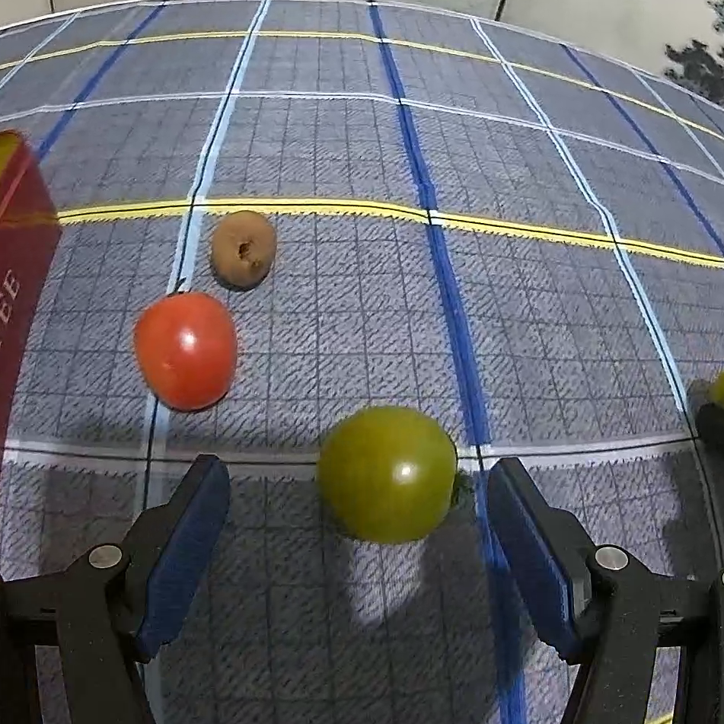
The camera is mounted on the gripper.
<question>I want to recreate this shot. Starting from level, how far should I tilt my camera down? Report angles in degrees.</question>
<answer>roughly 59°</answer>
